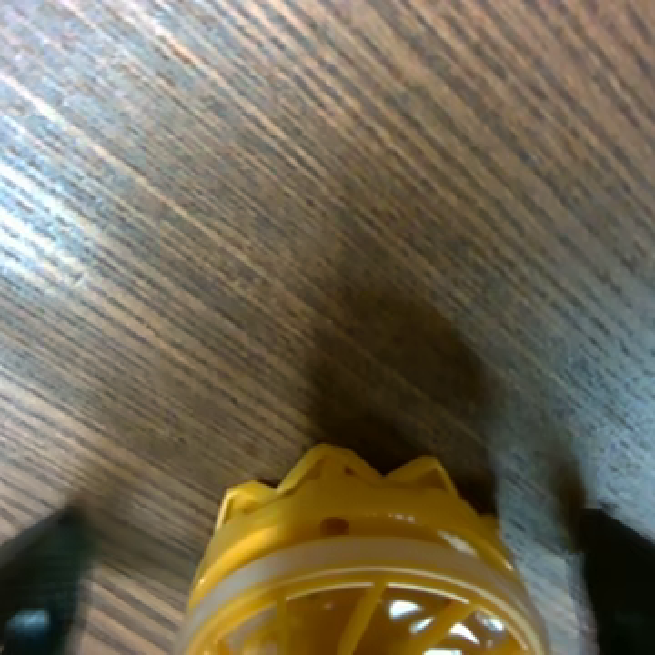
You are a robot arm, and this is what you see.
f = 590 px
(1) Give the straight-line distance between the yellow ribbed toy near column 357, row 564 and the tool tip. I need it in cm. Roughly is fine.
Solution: 3
